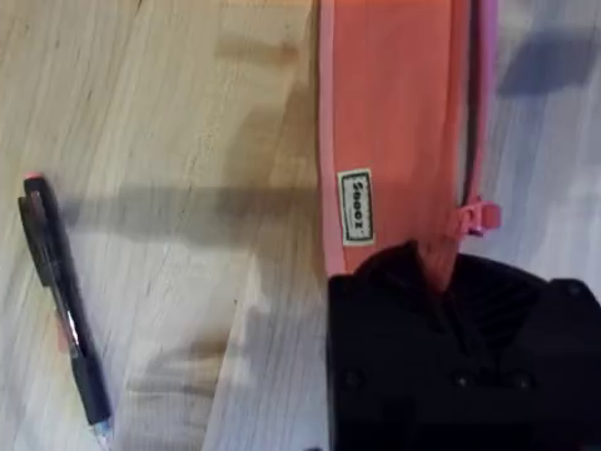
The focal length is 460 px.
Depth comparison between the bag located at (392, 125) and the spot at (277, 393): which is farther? spot at (277, 393)
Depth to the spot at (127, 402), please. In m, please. 0.241
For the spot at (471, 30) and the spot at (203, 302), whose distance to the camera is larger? spot at (203, 302)
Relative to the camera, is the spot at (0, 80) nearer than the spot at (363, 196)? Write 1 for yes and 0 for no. 0
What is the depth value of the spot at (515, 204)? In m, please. 0.279
